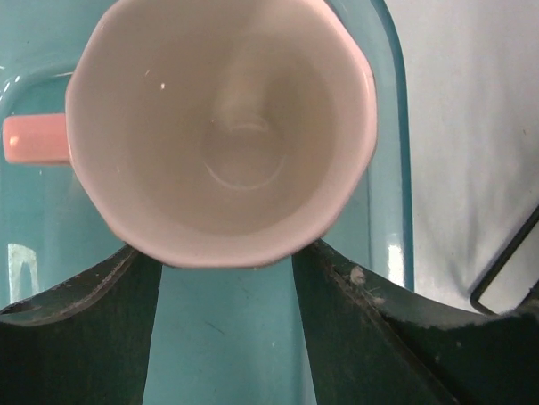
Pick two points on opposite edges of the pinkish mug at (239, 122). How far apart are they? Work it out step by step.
Physical size ≈ 8.1 cm
Edges: (66, 122), (376, 122)
Size in pixels = 376 − 66 = 310 px
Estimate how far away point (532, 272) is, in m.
0.196
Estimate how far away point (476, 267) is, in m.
0.201
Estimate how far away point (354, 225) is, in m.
0.209
